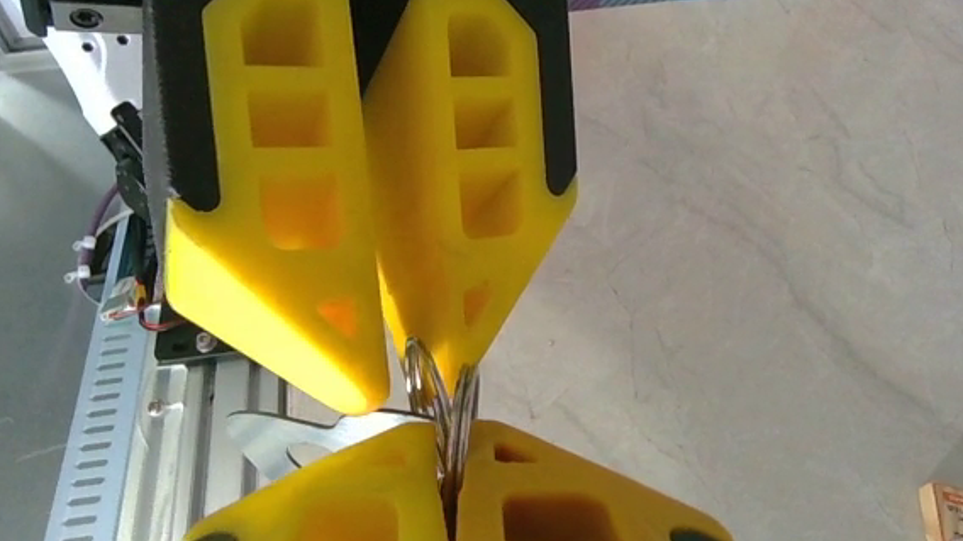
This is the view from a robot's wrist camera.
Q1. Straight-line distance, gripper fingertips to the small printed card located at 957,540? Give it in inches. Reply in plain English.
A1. Distance from the claw tips to the small printed card located at 957,540 is estimated at 15.5in.

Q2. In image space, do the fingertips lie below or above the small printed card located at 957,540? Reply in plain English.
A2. The fingertips appear above the small printed card located at 957,540 in the 2D image.

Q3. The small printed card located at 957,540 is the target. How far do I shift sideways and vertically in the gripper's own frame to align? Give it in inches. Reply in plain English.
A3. The sideways and vertical offset from the gripper's axis to the small printed card located at 957,540 is 10.5in right and 9.2in down.

